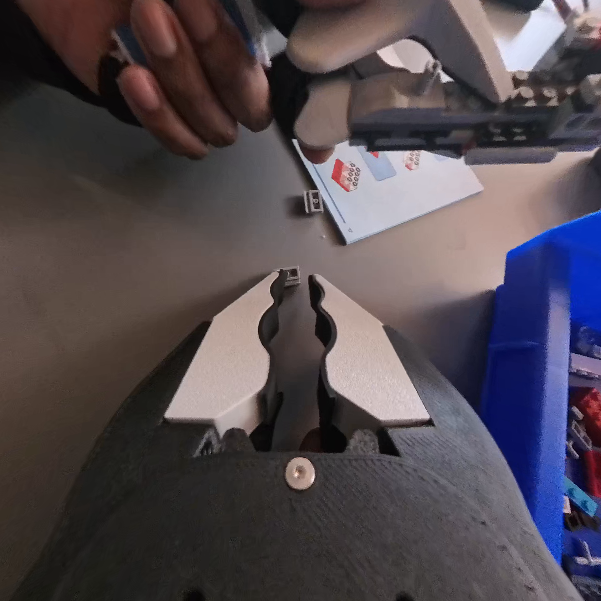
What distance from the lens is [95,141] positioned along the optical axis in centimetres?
16.1

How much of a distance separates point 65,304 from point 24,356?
0.030 m

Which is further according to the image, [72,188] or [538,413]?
[72,188]

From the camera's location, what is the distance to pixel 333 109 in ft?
0.401

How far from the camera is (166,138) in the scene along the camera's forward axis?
0.118m

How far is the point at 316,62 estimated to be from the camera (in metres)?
0.089

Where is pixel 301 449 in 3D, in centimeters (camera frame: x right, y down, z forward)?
(0.0, 8.0, 13.5)

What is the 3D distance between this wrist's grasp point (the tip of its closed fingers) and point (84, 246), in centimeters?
12.4

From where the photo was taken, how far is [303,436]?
137 mm

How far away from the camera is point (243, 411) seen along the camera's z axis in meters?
0.067

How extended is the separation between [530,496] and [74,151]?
0.291 meters

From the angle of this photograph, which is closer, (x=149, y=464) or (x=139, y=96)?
(x=149, y=464)

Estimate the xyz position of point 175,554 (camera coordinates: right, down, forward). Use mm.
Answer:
(-20, 41, 41)

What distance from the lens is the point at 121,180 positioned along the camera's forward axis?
0.157 meters

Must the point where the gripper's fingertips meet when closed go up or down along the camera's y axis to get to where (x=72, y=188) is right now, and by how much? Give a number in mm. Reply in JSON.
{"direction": "up", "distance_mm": 53}

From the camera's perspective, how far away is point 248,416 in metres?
0.068

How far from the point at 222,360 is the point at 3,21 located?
0.170 meters

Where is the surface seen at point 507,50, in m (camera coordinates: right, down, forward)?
(0.200, -0.242, 0.244)

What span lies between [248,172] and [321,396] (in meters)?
0.155

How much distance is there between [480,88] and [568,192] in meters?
0.201

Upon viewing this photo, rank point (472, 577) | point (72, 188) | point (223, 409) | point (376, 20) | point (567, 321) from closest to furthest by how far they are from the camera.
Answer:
1. point (472, 577)
2. point (223, 409)
3. point (376, 20)
4. point (567, 321)
5. point (72, 188)

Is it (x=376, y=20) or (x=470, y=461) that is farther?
(x=376, y=20)

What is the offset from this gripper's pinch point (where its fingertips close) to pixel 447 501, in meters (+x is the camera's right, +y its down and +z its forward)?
(0.029, 0.052, -0.106)

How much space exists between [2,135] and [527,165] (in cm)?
37.7

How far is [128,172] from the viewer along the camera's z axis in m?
0.160

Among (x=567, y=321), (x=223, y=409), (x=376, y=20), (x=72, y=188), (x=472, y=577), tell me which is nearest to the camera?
(x=472, y=577)

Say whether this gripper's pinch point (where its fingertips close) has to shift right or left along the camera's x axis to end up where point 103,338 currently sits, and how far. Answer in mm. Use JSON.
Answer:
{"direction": "left", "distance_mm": 104}
